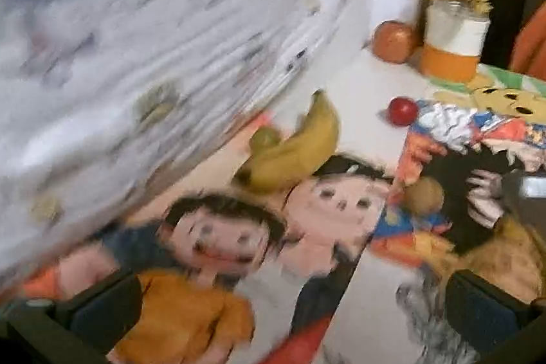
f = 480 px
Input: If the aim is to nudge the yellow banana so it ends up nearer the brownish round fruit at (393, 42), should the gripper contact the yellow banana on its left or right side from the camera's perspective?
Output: left
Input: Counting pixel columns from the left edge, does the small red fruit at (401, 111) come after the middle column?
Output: yes
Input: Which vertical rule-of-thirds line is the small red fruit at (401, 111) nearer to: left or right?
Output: right
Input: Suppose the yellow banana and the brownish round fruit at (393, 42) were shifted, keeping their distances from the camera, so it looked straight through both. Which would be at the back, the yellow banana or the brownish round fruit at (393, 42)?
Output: the brownish round fruit
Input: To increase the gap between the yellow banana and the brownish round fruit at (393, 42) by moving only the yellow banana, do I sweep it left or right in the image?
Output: left
